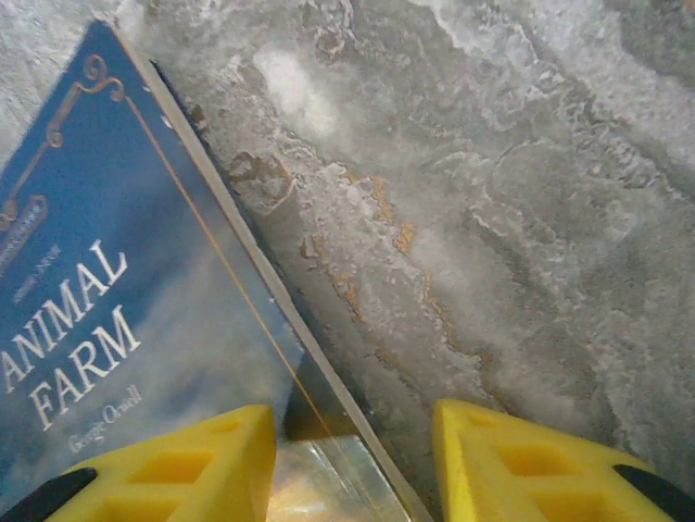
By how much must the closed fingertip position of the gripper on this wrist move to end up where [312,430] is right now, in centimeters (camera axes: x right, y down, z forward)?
(-1.0, 0.4, 0.5)

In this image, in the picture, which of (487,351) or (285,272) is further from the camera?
(285,272)

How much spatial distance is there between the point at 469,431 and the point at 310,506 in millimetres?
49

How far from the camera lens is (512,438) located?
0.236 feet

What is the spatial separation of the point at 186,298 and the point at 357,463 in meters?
0.059

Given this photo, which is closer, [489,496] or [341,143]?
[489,496]

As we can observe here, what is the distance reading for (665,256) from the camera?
3.06 inches

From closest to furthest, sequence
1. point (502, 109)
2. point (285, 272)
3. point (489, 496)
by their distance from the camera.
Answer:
point (489, 496), point (502, 109), point (285, 272)

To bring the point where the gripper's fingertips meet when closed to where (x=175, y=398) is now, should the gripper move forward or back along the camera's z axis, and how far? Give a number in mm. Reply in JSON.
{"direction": "forward", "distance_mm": 20}

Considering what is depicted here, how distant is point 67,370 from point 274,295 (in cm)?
7.8

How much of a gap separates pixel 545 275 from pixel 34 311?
0.148 m

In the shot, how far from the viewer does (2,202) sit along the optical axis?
136 millimetres

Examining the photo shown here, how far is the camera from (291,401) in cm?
10.0

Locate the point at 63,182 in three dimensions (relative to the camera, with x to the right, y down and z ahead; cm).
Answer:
(-8.5, -2.4, 12.4)

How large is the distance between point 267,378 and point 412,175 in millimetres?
59

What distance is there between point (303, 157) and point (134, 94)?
0.170ft

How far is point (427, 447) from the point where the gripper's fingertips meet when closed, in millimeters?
19

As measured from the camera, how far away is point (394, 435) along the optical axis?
0.329 ft

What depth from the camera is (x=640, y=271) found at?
0.079m

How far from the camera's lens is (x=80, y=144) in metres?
0.121

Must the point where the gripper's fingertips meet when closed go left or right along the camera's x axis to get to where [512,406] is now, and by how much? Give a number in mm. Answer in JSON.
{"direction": "right", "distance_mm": 33}

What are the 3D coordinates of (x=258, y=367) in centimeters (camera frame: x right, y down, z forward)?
(-2.2, 2.6, 10.3)

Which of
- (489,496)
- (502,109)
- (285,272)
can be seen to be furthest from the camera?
(285,272)

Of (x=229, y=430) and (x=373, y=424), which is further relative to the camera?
(x=373, y=424)

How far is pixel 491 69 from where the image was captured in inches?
3.54

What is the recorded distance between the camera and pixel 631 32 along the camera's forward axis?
3.13 inches

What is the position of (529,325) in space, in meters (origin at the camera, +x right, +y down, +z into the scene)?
(0.037, 0.013, 0.088)
